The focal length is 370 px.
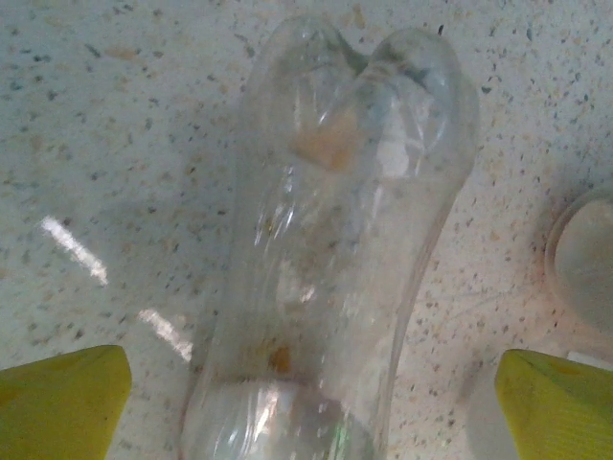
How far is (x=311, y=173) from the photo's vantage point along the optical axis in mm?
124

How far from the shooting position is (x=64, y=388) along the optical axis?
0.233ft

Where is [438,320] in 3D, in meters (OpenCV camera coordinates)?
(0.056, 0.039, 0.158)

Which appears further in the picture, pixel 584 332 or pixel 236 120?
pixel 584 332

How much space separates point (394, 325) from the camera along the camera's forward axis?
153 millimetres

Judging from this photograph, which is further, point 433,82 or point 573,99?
point 573,99

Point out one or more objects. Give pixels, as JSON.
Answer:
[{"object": "crushed clear bottle", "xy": [334, 239]}]

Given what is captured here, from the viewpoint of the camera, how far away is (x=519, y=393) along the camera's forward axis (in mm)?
84

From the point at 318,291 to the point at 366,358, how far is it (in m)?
0.039

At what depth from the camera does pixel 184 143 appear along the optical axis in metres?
0.120

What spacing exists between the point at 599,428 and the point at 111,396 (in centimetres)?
9.8

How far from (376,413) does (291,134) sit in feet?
0.405

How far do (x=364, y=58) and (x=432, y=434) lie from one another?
16.4 cm

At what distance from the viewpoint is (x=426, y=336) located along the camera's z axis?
15.9 cm

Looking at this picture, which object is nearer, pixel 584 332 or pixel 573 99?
pixel 573 99

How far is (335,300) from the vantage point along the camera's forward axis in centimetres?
14.3

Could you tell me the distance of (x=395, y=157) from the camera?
0.416ft

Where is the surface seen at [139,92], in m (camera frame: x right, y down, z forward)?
(-0.051, -0.042, 0.113)
